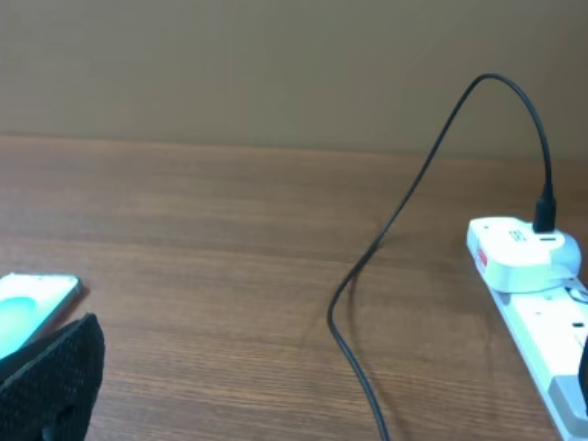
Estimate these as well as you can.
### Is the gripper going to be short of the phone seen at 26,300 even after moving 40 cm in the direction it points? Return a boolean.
false

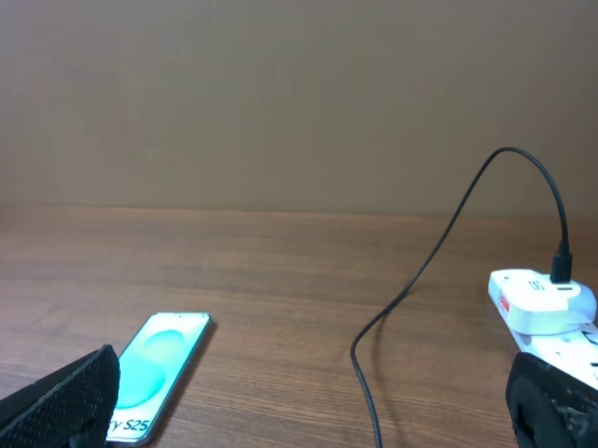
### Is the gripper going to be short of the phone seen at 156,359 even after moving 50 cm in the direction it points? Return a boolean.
false

